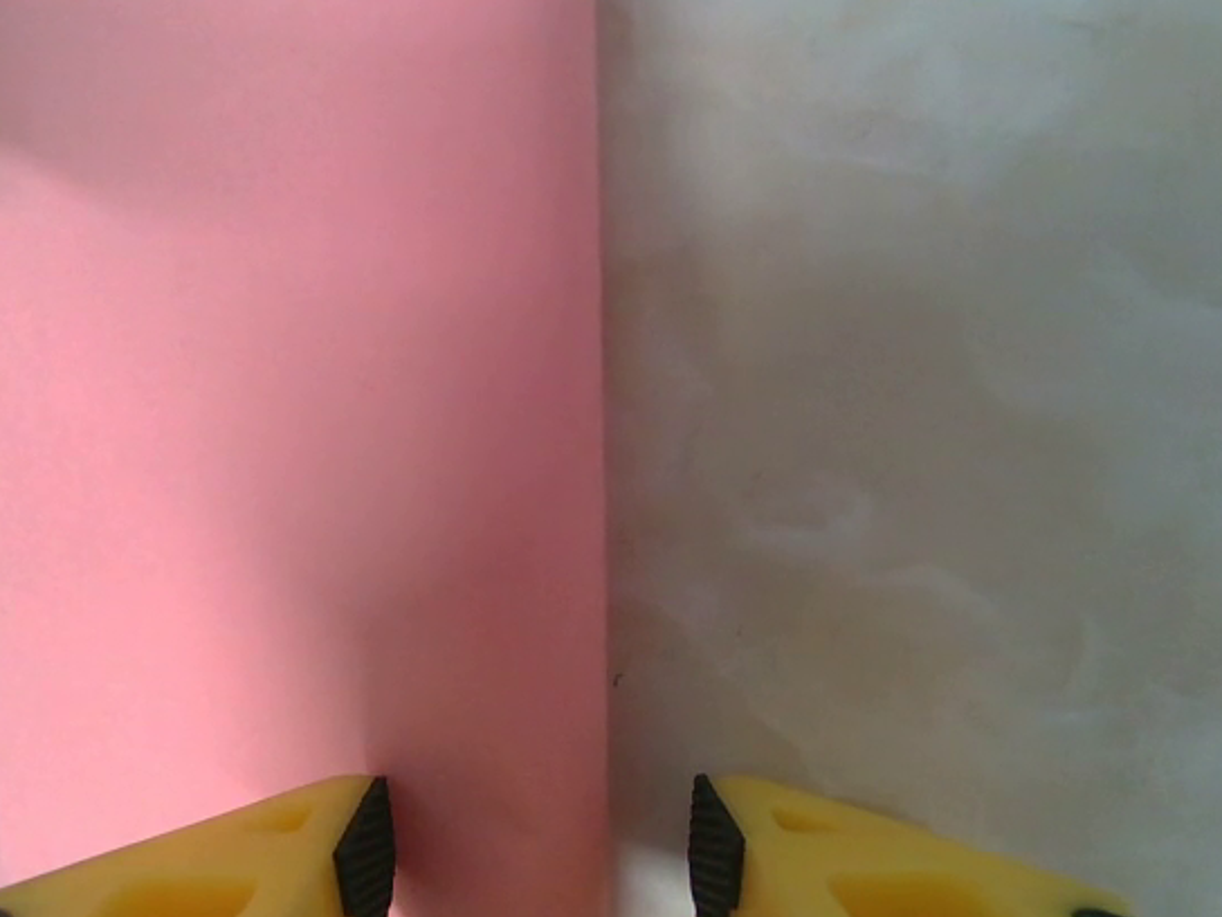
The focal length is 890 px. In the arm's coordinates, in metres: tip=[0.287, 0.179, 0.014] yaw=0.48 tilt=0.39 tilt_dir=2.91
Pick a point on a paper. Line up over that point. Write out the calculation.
Paper: at (245, 385)
Going straight down, the gripper lands at: (553, 798)
Offset right in the picture ≈ -0.035 m
Offset up in the picture ≈ 0.045 m
Picture right, in the arm's axes = (cos(yaw), sin(yaw)) = (cos(0.48), sin(0.48)) = (0.887, 0.462)
Picture up, in the arm's axes = (-sin(yaw), cos(yaw)) = (-0.462, 0.887)
Move = offset right * picture right + offset up * picture up = -0.035 * (0.887, 0.462) + 0.045 * (-0.462, 0.887) = (-0.052, 0.024) m
Goal = tip + move = (0.287, 0.179) + (-0.052, 0.024) = (0.235, 0.203) m
Distance to move = sqrt((-0.052)^2 + 0.024^2) = 0.057 m
Already lined up (within 0.02 m)? 0.057 >= 0.02, so no
